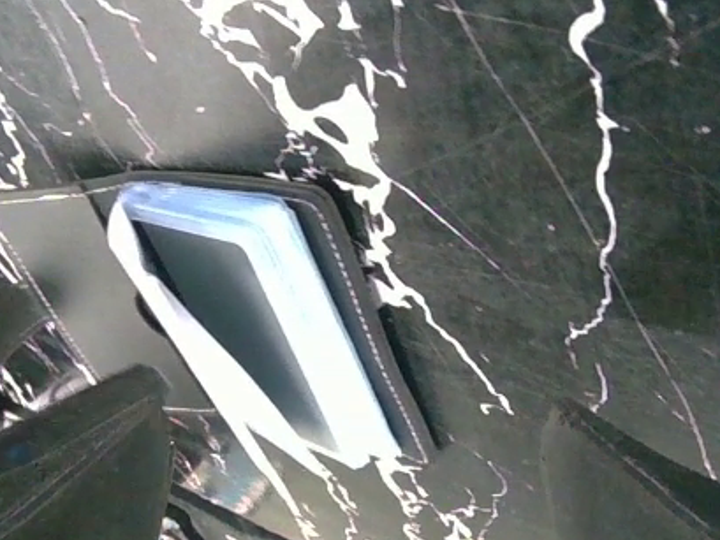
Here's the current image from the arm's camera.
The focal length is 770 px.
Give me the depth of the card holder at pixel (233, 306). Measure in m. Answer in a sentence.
The card holder at pixel (233, 306) appears at a camera distance of 0.222 m.
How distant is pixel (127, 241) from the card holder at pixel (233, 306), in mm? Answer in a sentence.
The segment joining the card holder at pixel (233, 306) and pixel (127, 241) has a length of 41 mm.
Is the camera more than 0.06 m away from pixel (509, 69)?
yes
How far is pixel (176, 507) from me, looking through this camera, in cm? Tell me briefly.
The distance between the lens and pixel (176, 507) is 48.0 cm.
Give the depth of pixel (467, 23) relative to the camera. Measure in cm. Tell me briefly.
The distance from the camera to pixel (467, 23) is 13.9 cm.
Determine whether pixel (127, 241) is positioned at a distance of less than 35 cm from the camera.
yes
